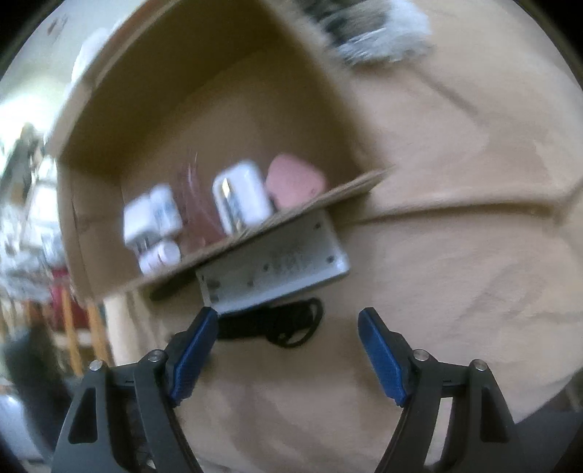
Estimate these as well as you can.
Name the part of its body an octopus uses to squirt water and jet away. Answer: Its siphon
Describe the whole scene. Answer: An open brown box holding a few small white and pink items sits on a wrinkled tan surface. Next to it are a pale rectangular item and a black object with a rounded end. Two black gripper fingers reach in from the bottom of the picture.
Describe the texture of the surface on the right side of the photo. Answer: It is a tan, matte surface with soft wrinkles and folds.
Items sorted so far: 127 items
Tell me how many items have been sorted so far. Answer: 127 items have been sorted so far.
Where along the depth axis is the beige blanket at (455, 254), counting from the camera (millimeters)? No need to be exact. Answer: 113
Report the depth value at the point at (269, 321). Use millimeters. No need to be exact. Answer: 153
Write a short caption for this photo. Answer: A black gripper reaches toward a dark object beside an open box of small containers.
